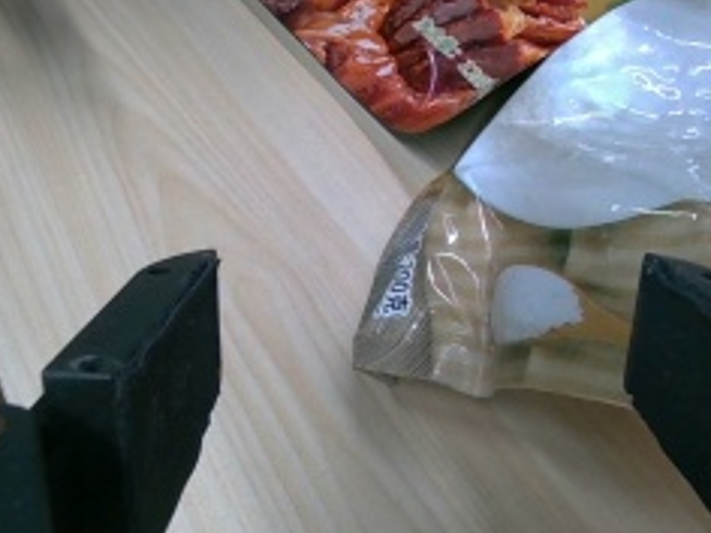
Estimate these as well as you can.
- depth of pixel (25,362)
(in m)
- Close to 0.187 m.
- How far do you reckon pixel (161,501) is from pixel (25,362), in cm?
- Just about 13.1 cm.
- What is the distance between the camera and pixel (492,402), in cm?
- Maybe 17.0 cm.
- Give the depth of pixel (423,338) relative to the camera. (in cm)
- Maybe 15.6 cm.
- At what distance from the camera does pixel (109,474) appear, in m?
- Somewhere near 0.068 m.
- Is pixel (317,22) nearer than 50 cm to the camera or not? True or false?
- True
